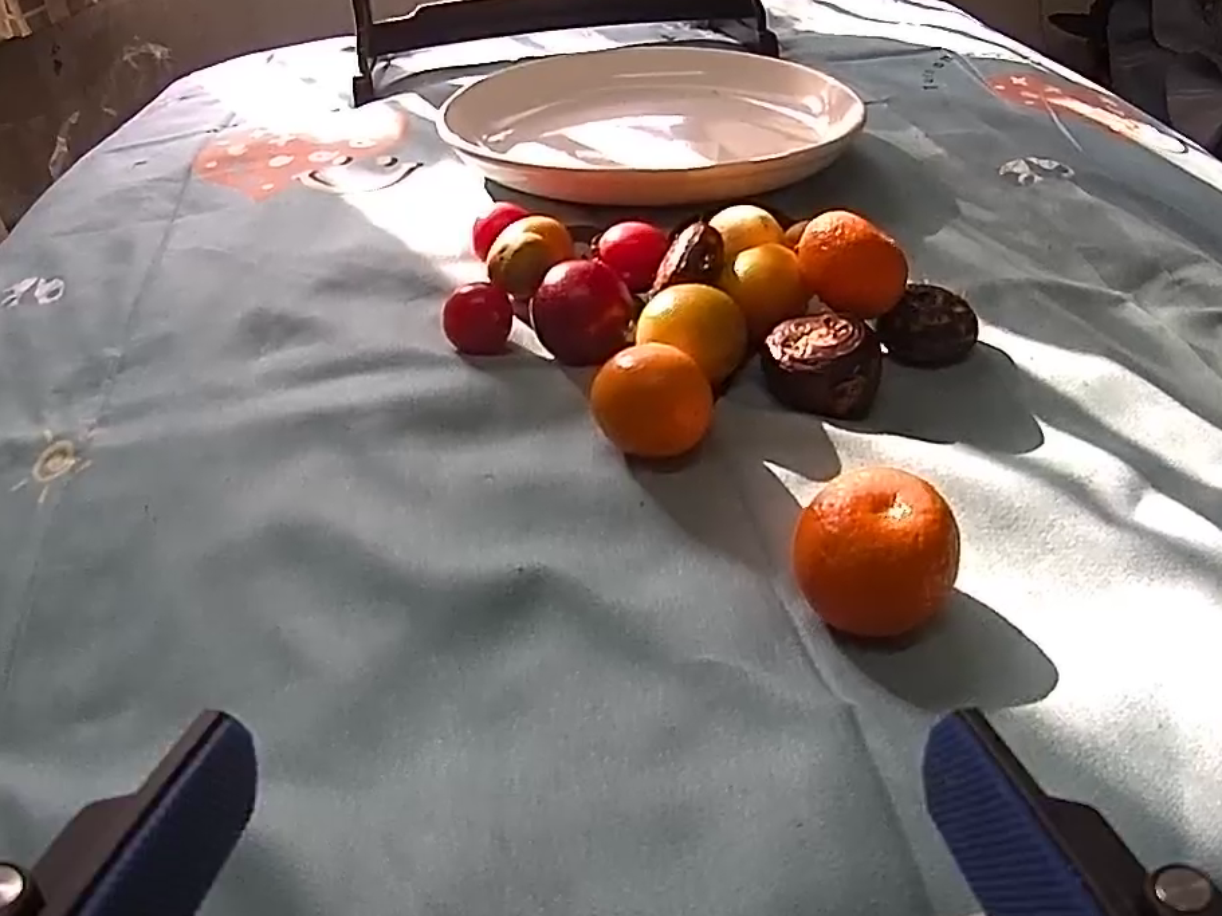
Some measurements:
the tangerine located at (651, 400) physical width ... 0.039 meters
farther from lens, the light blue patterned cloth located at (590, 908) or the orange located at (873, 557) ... the orange
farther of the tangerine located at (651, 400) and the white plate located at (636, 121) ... the white plate
